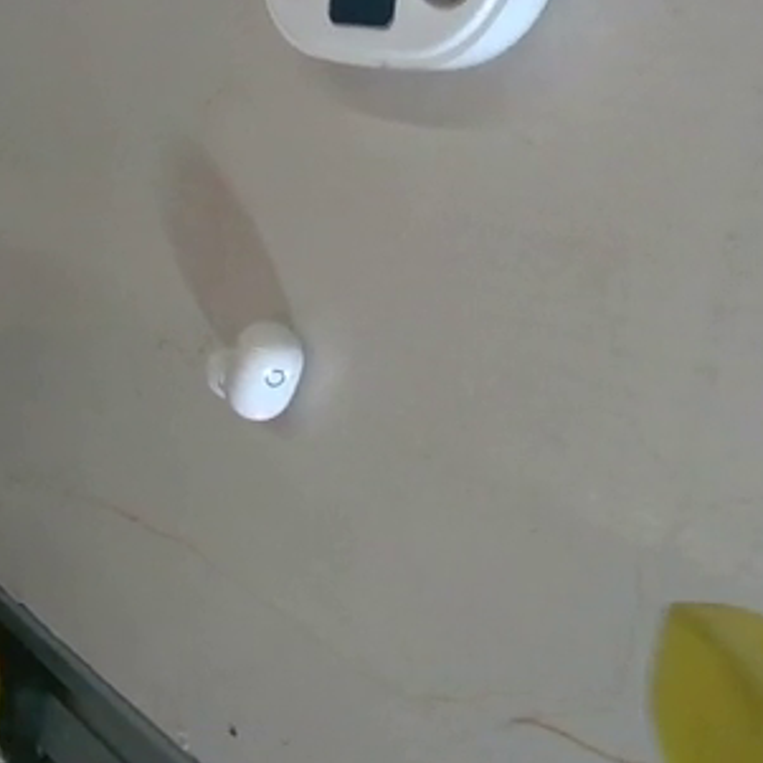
I need the width of the white earbud at pixel (254,373). A rough figure will do.
Answer: 19 millimeters
What's the z-distance of the white earbud at pixel (254,373) from the camera? A rough figure will do.
Answer: 209 millimeters
